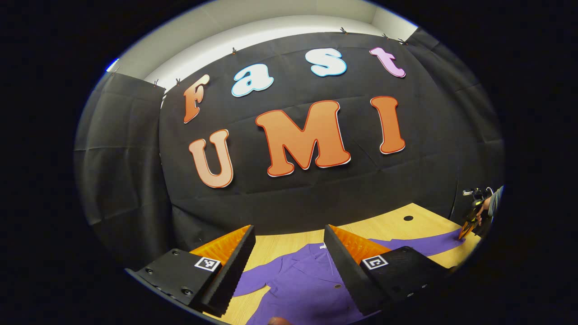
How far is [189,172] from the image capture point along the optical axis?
0.309 m

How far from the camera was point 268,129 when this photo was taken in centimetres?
24.7

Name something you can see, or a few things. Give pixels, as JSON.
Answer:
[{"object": "purple garment", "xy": [298, 284]}]

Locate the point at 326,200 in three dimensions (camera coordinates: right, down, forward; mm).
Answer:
(72, 76, 260)

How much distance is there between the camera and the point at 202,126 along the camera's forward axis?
0.286 m

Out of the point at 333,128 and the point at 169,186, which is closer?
the point at 333,128

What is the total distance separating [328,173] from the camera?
247 millimetres

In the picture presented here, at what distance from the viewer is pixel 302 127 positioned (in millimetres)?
238

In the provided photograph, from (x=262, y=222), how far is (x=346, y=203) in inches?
7.43

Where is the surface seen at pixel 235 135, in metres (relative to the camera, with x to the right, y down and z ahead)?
(-0.105, -0.067, 0.267)

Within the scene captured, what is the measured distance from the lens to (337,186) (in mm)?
250

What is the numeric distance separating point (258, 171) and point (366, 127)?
0.720 feet

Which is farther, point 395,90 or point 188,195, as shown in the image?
point 188,195

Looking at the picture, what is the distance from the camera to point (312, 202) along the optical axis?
0.873 feet

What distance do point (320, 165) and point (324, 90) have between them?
0.157 metres

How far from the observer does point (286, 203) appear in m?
0.275

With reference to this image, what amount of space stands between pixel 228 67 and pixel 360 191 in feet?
1.470
